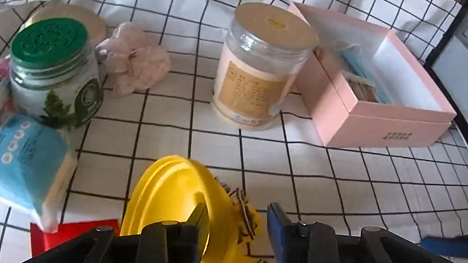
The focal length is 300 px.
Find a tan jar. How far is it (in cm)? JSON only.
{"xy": [260, 65], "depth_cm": 23.4}
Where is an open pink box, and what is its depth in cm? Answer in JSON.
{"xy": [376, 85], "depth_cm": 40.0}
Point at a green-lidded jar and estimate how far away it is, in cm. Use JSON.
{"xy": [54, 73], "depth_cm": 18.1}
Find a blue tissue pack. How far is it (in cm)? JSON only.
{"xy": [4, 161], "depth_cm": 15.5}
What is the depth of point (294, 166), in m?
0.279
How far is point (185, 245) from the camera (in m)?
0.099
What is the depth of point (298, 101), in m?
0.342
